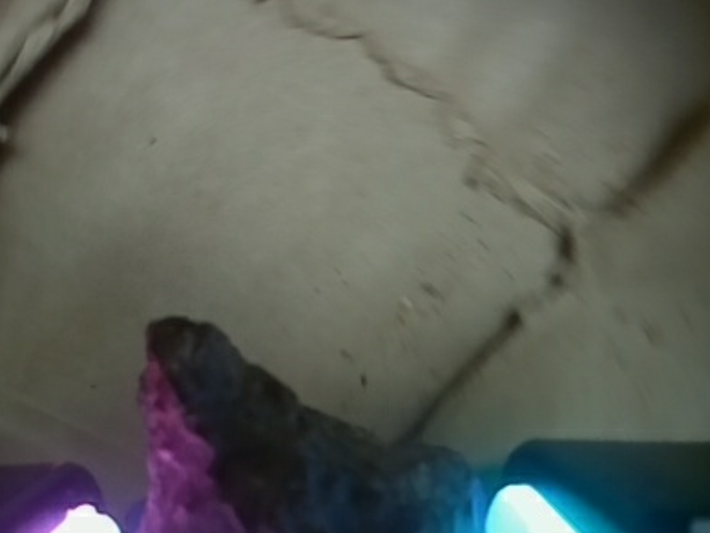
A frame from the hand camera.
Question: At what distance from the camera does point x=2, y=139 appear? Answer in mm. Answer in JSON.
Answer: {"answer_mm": 108}

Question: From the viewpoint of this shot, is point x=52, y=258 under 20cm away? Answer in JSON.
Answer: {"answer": true}

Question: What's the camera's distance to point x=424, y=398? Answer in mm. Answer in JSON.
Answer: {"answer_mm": 140}

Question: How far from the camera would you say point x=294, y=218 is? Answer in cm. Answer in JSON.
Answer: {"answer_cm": 12.5}

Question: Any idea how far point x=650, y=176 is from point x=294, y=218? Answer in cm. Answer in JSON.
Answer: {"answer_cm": 7.8}

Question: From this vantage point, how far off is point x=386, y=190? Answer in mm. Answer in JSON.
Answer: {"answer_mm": 128}

